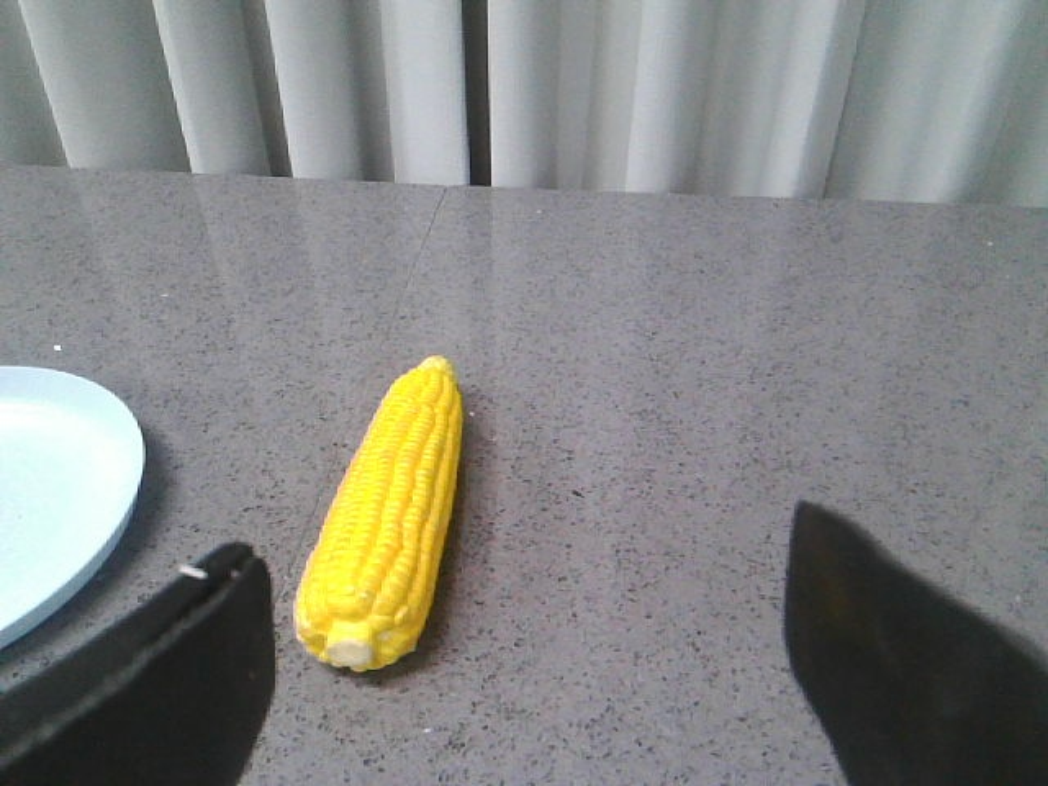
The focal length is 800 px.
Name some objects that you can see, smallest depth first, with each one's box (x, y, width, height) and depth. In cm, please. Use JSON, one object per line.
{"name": "yellow corn cob", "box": [295, 357, 167, 314], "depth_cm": 28.6}
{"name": "white plate", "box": [0, 367, 144, 280], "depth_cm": 40.0}
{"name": "white curtain", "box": [0, 0, 1048, 206], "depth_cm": 63.9}

